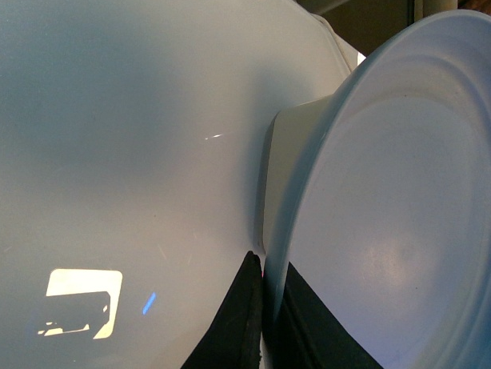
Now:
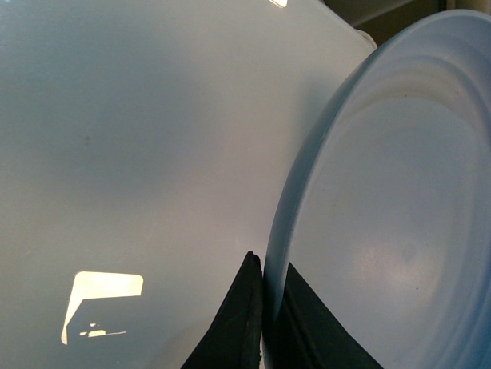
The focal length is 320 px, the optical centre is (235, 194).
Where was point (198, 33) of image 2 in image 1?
[128, 11]
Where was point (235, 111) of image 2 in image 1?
[172, 96]
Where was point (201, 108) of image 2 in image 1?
[132, 92]
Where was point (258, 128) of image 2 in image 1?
[199, 114]
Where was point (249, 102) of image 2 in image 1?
[189, 86]
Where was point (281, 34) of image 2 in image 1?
[226, 15]
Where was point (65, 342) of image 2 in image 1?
out of view
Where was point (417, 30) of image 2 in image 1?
on the gripper
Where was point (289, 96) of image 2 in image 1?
[234, 81]
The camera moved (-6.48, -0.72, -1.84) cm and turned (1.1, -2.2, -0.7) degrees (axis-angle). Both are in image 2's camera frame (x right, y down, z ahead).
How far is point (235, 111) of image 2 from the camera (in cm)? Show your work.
Match in image 1: (172, 96)
Lens distortion: small
Corrected for the turn = (172, 96) rotated by (-1.1, 2.2, 0.7) degrees = (186, 103)
Parallax in x = 186 − 235 = -49 px
Pixels from centre = 186 − 235 = -49 px
Depth = (focal length × move right − pixels from centre × move ahead) ÷ parallax = (320 × (-6.48) − (-49) × (-1.84)) ÷ (-49) = (-2073.6 − 90.16) ÷ (-49) = -2163.76 ÷ (-49) = 44.2 cm
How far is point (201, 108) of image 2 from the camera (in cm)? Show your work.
Match in image 1: (132, 92)
Lens distortion: small
Corrected for the turn = (132, 92) rotated by (-1.1, 2.2, 0.7) degrees = (147, 99)
Parallax in x = 147 − 201 = -54 px
Pixels from centre = 147 − 235 = -88 px
Depth = (focal length × move right − pixels from centre × move ahead) ÷ parallax = (320 × (-6.48) − (-88) × (-1.84)) ÷ (-54) = (-2073.6 − 161.92) ÷ (-54) = -2235.52 ÷ (-54) = 41.4 cm
